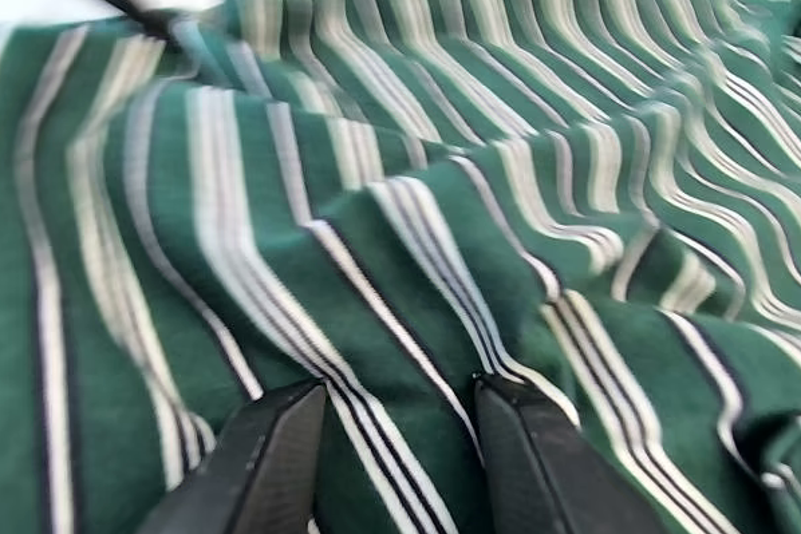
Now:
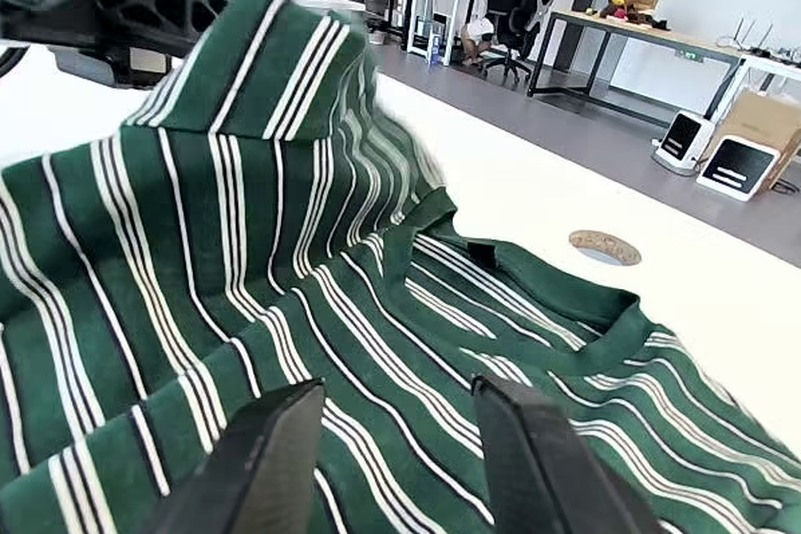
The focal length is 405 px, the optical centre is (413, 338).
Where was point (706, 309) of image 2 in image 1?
out of view
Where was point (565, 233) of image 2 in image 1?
out of view
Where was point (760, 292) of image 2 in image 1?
out of view
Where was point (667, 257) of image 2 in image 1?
out of view
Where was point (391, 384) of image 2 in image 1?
moved
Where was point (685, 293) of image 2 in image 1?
out of view
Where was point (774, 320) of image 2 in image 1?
out of view
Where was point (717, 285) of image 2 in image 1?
out of view
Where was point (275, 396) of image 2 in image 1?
on the gripper
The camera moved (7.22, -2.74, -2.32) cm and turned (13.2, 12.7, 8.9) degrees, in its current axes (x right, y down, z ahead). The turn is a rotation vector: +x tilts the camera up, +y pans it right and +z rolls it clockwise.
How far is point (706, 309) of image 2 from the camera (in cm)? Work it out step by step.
In image 1: out of view, so can't triangulate
Depth ~ 28.0 cm
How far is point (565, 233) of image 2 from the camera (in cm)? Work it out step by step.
In image 1: out of view, so can't triangulate
Depth ~ 33.5 cm
